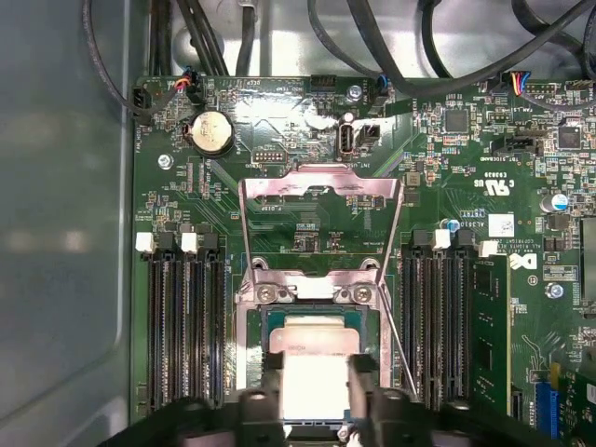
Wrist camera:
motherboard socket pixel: (257, 321)
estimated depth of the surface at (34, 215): 11.9 cm
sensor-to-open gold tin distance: open gold tin not visible
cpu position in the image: (313, 337)
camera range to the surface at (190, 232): 18.4 cm
